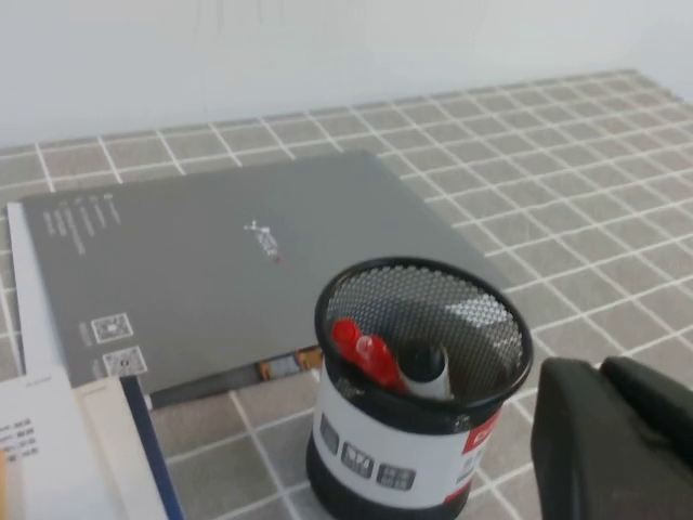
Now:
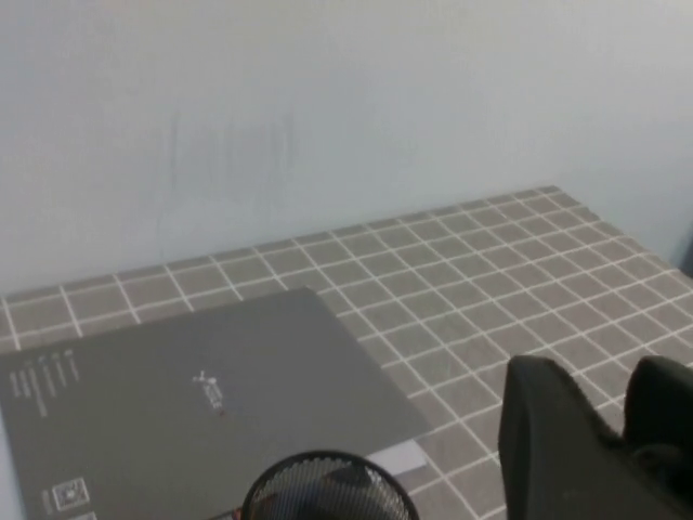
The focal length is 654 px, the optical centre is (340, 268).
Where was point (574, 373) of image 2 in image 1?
[669, 241]
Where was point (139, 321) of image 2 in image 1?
[183, 172]
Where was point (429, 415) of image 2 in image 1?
[508, 273]
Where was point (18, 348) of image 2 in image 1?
[53, 190]
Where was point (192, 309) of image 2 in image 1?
[240, 164]
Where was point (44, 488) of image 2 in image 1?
[82, 321]
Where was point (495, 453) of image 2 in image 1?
[586, 312]
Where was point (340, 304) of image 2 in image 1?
[402, 168]
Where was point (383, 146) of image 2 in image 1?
[451, 0]
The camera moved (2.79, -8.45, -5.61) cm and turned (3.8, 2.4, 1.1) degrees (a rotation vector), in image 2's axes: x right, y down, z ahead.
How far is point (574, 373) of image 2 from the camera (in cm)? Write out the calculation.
Match in image 1: (669, 241)
Lens distortion: small
With the camera's turn undone = (669, 241) rotated by (-3.8, -2.4, -1.1) degrees = (635, 279)
Parallax in y = 279 - 373 = -94 px
Pixels from centre = 279 - 268 = 11 px
Depth = (focal length × move down - pixels from centre × move ahead) / parallax = (654 × (-8.45) - 11 × (-5.61)) / (-94) = (-5526.3 - (-61.71)) / (-94) = -5464.59 / (-94) = 58.1 cm
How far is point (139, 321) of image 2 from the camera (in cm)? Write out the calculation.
Match in image 1: (183, 172)
Lens distortion: small
With the camera's turn undone = (183, 172) rotated by (-3.8, -2.4, -1.1) degrees = (154, 218)
Parallax in y = 218 - 321 = -103 px
Pixels from centre = 218 - 268 = -50 px
Depth = (focal length × move down - pixels from centre × move ahead) / parallax = (654 × (-8.45) - (-50) × (-5.61)) / (-103) = (-5526.3 - 280.5) / (-103) = -5806.8 / (-103) = 56.4 cm
